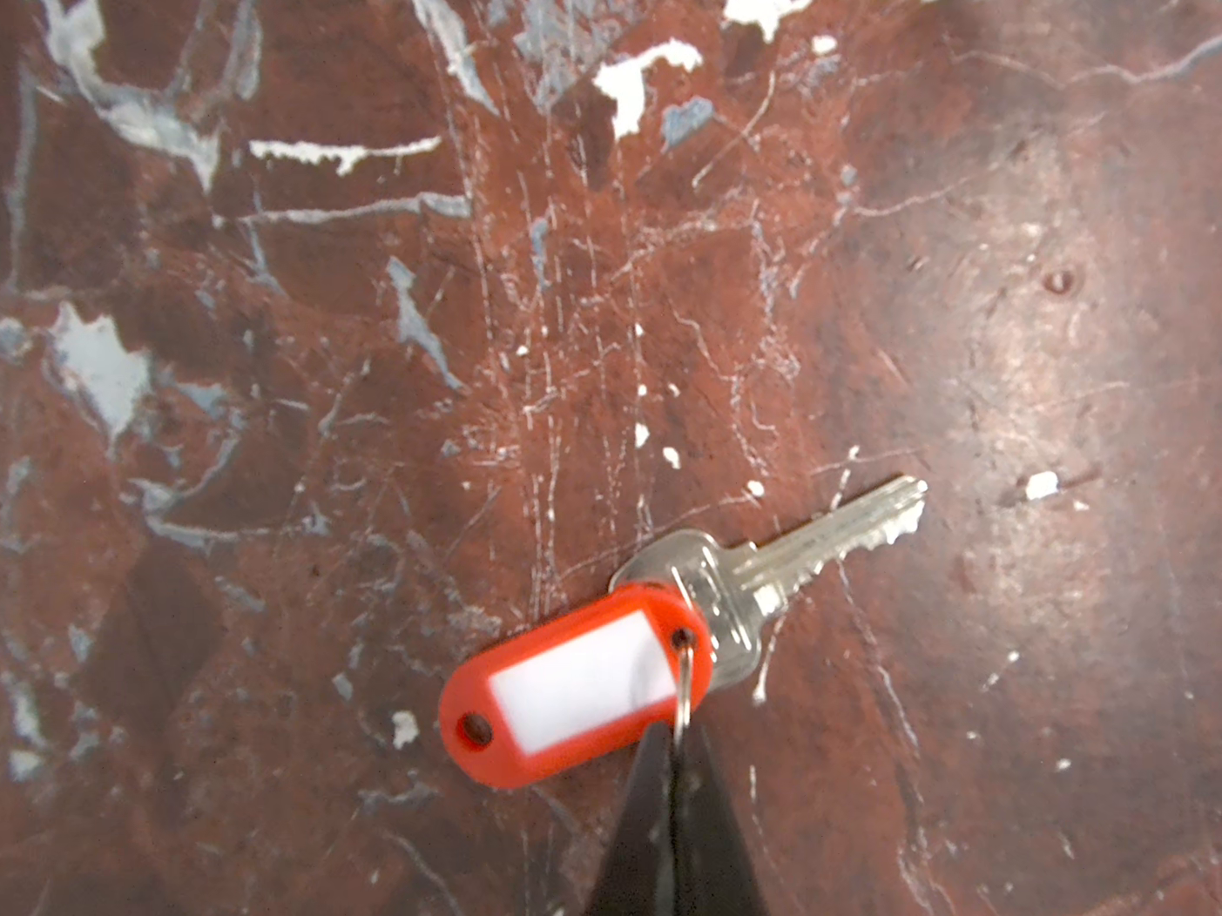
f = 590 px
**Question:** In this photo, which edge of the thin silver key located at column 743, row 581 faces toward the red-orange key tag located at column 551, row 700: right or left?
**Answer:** left

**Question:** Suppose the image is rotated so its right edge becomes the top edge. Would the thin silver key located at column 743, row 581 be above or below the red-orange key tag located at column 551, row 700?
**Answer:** above

